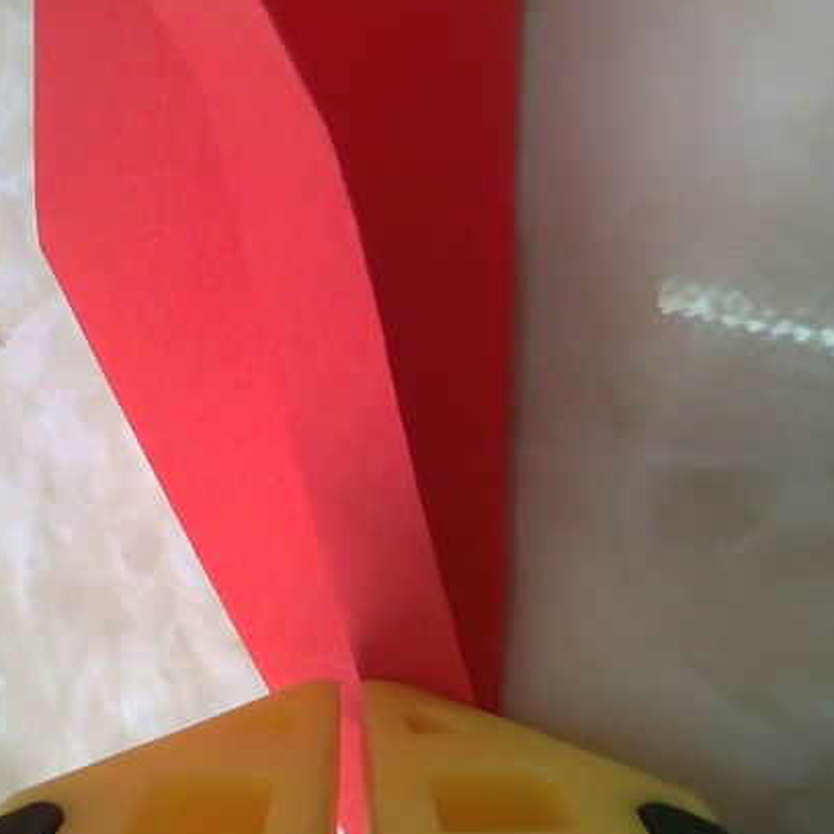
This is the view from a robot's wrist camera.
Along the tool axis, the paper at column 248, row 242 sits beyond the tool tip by 2 cm.
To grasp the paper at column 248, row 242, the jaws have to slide left.
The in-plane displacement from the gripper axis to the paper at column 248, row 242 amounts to 1 cm left and 5 cm up.
